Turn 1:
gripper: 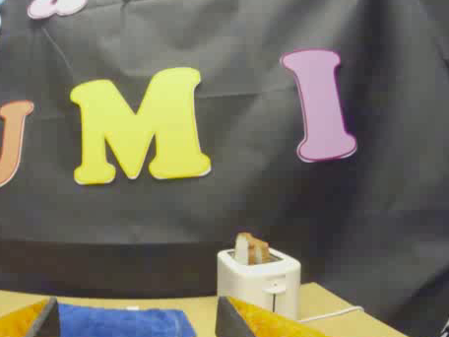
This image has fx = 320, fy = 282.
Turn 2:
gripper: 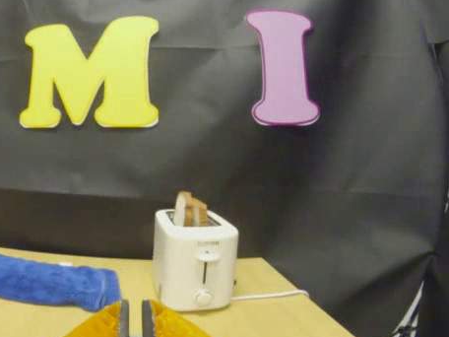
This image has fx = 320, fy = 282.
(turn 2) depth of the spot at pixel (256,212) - 0.693 meters.
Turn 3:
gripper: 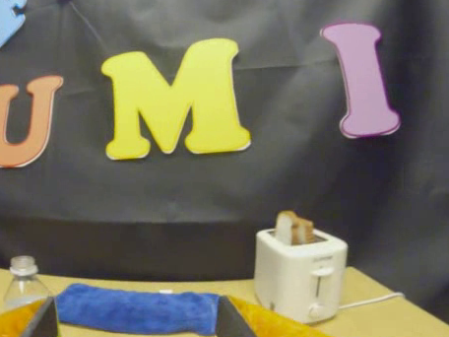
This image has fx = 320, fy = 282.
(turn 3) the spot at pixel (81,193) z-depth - 0.719 meters.
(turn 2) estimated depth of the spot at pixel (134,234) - 0.679 meters.
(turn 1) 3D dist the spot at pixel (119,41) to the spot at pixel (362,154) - 0.659 meters.
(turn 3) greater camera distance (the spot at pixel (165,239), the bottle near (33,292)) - The spot at pixel (165,239).
